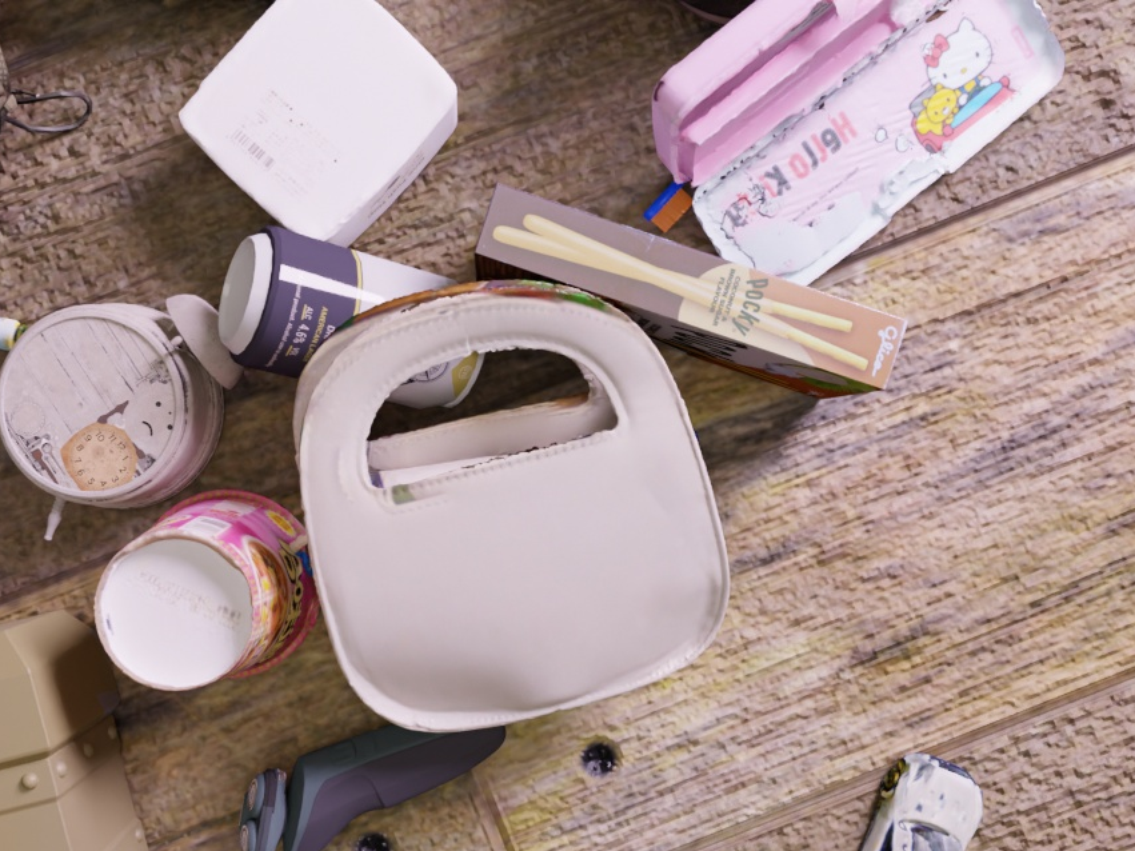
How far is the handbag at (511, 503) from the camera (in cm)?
56.4
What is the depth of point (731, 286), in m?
0.56
